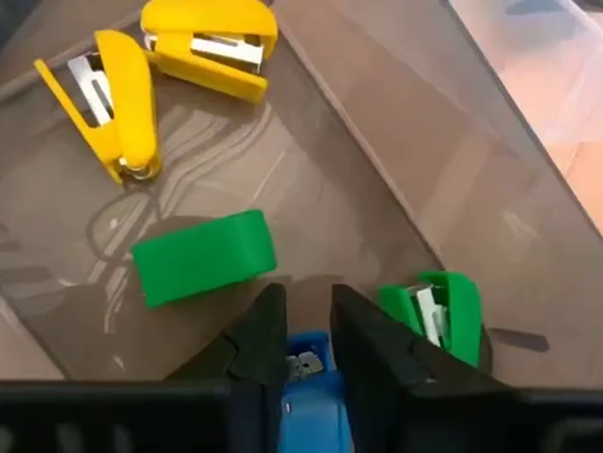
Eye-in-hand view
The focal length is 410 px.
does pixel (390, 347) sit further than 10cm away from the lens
no
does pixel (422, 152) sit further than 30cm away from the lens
no
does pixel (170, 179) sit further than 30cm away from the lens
no
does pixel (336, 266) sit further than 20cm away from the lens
no
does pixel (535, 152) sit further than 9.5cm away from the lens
yes
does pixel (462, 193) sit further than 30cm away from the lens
no
